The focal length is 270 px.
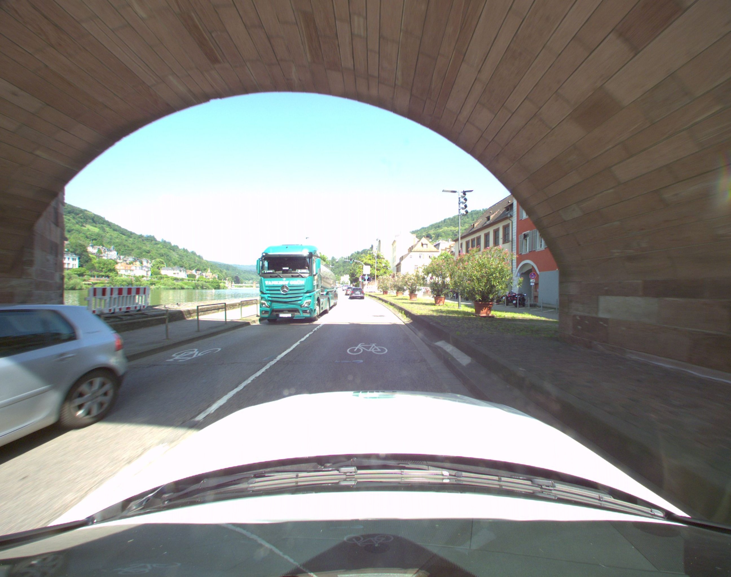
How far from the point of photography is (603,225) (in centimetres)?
424

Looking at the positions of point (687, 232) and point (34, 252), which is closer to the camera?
point (687, 232)

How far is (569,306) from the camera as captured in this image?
5467 mm

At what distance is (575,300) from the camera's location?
5.32 meters

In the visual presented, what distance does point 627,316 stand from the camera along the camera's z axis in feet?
13.9

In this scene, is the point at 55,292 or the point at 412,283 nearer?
the point at 55,292

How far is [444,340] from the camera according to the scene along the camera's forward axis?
699cm

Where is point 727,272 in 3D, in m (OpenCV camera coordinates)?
(3.96, -0.16, 3.03)

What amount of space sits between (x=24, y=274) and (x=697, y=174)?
11682 mm

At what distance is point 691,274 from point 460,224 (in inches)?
504

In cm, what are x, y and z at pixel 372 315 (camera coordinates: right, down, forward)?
(11, 161, 1542)

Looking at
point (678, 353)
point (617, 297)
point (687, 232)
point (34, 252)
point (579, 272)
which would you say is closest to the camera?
point (687, 232)

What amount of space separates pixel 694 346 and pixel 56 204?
11.3 metres

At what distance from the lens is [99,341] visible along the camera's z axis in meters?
3.37

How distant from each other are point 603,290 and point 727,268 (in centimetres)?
166

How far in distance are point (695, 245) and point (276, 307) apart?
1211 centimetres

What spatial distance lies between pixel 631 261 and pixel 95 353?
24.0 ft

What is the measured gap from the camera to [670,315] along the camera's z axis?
3634 millimetres

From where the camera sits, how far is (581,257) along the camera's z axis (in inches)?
195

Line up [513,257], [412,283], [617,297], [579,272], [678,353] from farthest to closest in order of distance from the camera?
[412,283] → [513,257] → [579,272] → [617,297] → [678,353]

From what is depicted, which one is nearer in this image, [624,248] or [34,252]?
[624,248]

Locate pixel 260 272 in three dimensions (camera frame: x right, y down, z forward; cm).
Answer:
(-513, -66, 1277)

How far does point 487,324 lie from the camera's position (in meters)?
8.59
